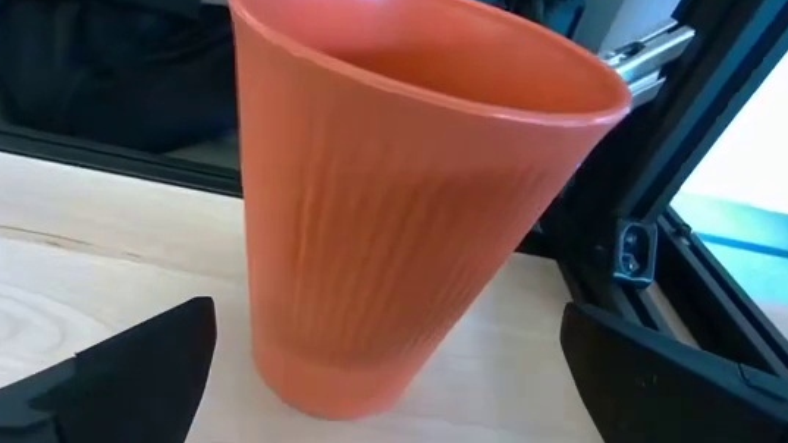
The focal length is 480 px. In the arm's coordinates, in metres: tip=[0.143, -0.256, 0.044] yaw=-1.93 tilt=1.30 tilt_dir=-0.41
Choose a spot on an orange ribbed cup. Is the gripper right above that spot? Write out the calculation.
Orange ribbed cup: pixel (429, 112)
Going straight down, the gripper lands at: (399, 326)
Gap right in the picture ≈ -0.006 m (as if seen from straight overhead; perspective puts the point's pixel right of the landing spot)
Gap up in the picture ≈ -0.001 m
Picture right, in the arm's axes = (cos(yaw), sin(yaw)) = (cos(-1.93), sin(-1.93)) = (-0.352, -0.936)
Picture up, in the arm's axes = (-sin(yaw), cos(yaw)) = (0.936, -0.352)
Move = gap right × picture right + gap up × picture up = -0.006 × (-0.352, -0.936) + (-0.001) × (0.936, -0.352) = (0.001, 0.006) m
Target = tip + move = (0.143, -0.256) + (0.001, 0.006) = (0.144, -0.250) m
Length of the move = √(0.001² + 0.006²) = 0.006 m
Lined up (within 0.02 m)? 0.006 < 0.02, so yes
